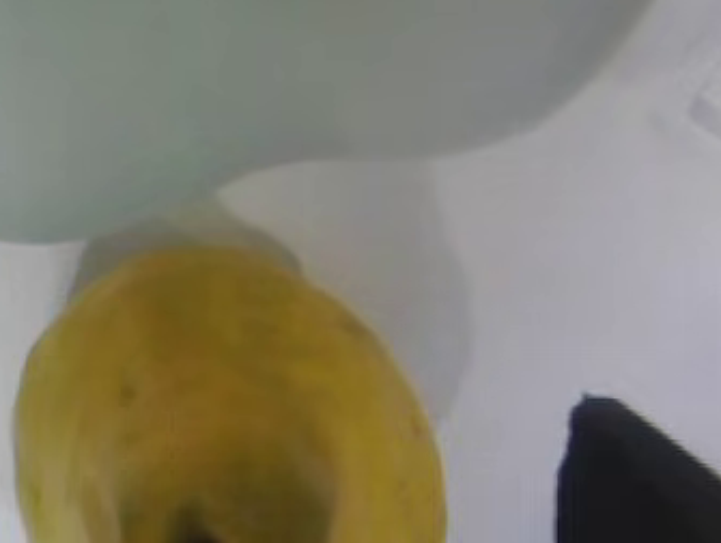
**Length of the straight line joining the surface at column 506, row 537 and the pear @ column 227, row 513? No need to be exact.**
11cm

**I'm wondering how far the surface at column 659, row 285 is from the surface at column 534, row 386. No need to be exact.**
3cm

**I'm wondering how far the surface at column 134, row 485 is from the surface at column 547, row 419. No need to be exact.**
11cm

